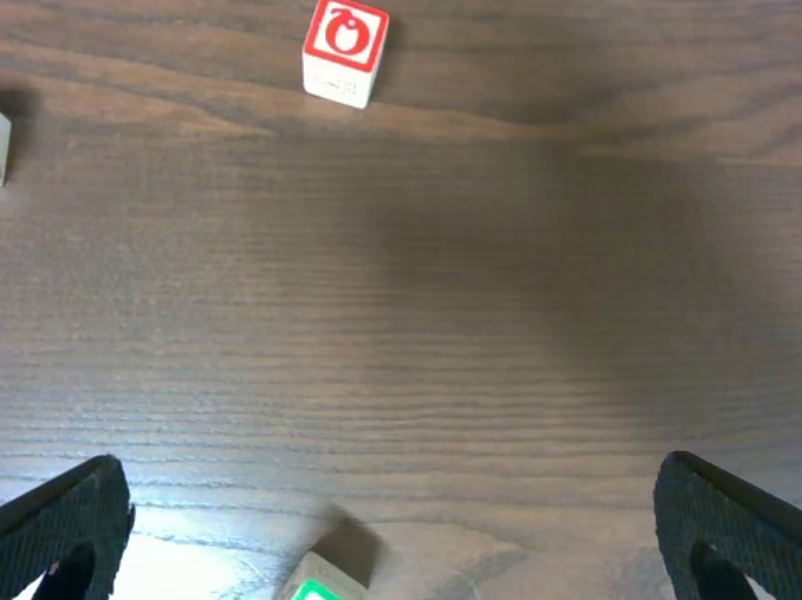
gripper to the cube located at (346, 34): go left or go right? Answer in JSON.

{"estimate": "left"}

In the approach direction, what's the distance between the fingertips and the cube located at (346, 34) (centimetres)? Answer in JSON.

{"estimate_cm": 17.4}

